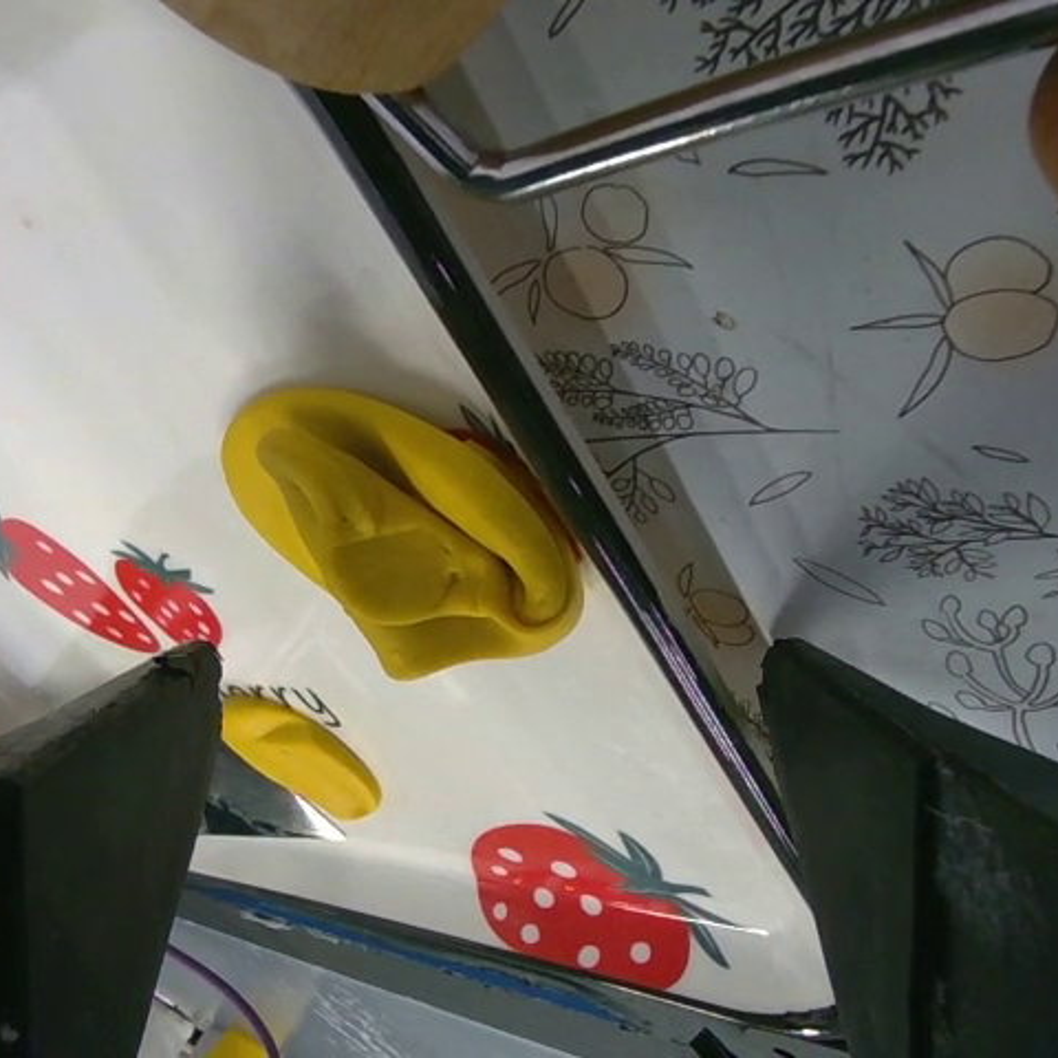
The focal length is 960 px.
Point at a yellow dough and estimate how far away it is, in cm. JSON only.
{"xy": [400, 516], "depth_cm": 14.2}
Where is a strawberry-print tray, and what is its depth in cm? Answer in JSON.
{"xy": [23, 247], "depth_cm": 16.2}
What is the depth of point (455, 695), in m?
0.207
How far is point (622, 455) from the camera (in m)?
0.139
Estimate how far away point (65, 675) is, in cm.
32.6
